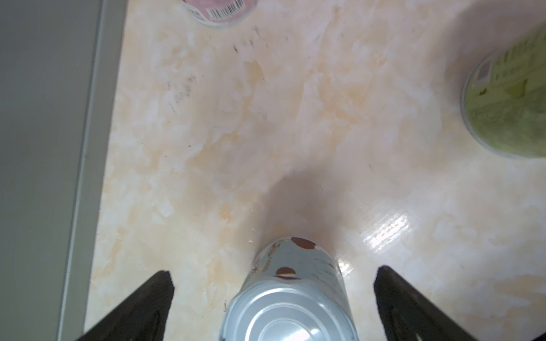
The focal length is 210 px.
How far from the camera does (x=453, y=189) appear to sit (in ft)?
0.497

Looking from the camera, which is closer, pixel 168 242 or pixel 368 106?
pixel 368 106

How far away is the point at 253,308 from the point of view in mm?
115

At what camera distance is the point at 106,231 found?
7.87 inches

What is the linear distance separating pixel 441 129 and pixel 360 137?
0.184 feet

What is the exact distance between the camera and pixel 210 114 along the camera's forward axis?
0.179m

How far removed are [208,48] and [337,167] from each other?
0.473 feet

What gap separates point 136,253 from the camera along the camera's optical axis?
195mm

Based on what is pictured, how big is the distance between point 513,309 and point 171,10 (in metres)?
0.342

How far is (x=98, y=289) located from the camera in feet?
0.667

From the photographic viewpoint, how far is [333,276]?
13.1 centimetres

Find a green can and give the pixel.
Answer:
(527, 100)

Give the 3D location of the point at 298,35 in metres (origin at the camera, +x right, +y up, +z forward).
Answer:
(0.020, 0.102, 0.164)

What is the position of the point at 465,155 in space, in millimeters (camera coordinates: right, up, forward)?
(137, 10, 149)

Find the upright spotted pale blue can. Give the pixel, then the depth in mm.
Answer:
[289,305], 113 mm

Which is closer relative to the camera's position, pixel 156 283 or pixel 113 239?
pixel 156 283

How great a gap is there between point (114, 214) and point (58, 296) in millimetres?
72

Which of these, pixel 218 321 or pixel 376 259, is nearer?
pixel 376 259

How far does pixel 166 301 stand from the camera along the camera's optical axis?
0.307ft
